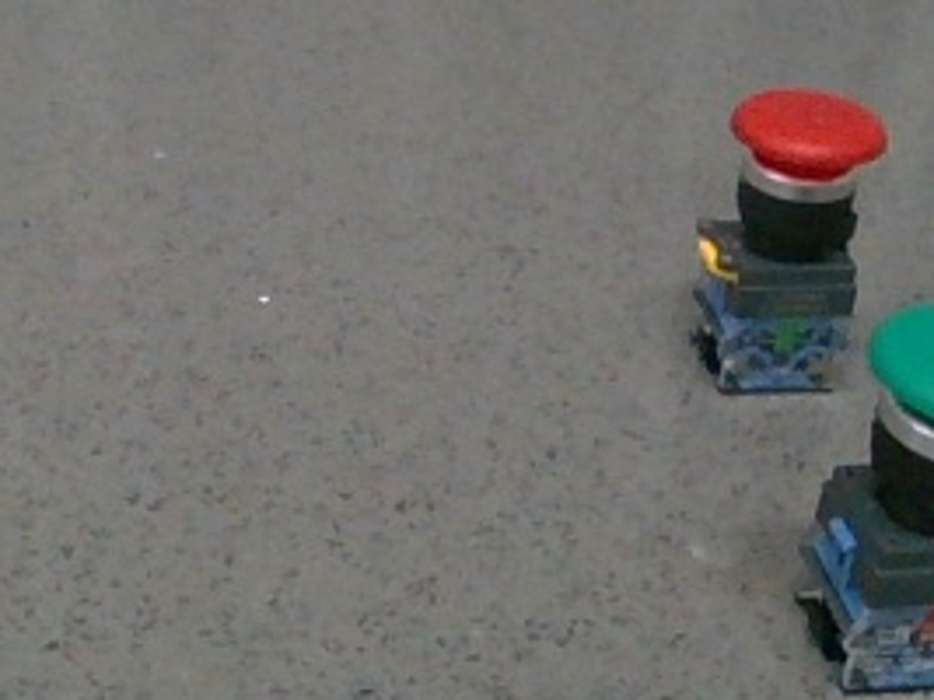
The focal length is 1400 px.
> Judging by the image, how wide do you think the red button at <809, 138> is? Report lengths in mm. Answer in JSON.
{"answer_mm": 37}
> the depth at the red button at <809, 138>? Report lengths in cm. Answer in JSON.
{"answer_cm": 34.5}
